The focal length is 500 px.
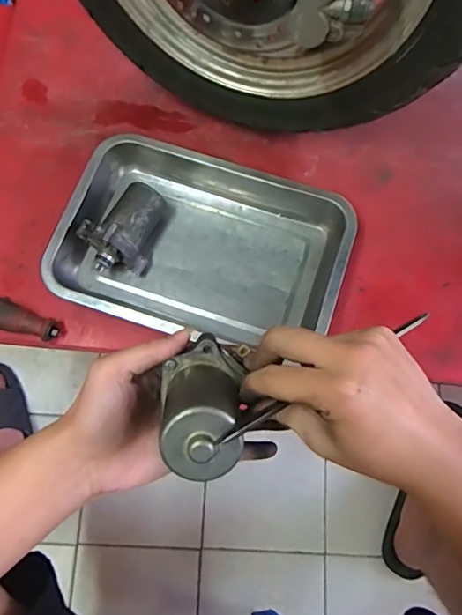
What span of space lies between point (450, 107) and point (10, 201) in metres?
0.57

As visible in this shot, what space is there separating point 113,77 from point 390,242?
16.26 inches

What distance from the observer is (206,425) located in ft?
0.94

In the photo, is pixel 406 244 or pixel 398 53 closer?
pixel 398 53

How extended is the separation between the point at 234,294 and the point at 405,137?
0.30m

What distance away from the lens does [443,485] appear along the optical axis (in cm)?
28.7

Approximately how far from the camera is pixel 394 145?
2.068 ft

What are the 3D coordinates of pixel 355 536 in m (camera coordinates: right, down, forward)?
(0.201, 0.368, 0.798)

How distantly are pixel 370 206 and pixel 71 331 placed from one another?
386 mm

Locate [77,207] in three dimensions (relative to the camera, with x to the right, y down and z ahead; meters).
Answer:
(-0.172, -0.112, 0.554)

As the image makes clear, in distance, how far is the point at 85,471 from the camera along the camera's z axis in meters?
0.33

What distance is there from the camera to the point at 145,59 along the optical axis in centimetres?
57.5

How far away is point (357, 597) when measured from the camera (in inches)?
30.22

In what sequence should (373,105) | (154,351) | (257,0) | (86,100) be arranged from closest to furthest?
(154,351) < (257,0) < (373,105) < (86,100)

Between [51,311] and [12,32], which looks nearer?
[51,311]

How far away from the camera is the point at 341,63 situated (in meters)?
0.51

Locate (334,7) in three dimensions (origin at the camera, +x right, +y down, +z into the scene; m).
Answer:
(0.078, -0.226, 0.372)

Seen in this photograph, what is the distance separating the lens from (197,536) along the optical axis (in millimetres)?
803

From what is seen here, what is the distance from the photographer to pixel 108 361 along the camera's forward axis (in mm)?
331

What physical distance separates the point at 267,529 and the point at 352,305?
1.454 ft

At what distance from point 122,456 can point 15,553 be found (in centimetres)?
8.9

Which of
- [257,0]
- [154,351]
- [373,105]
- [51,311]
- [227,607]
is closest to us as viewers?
[154,351]

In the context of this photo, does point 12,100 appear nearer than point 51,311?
No
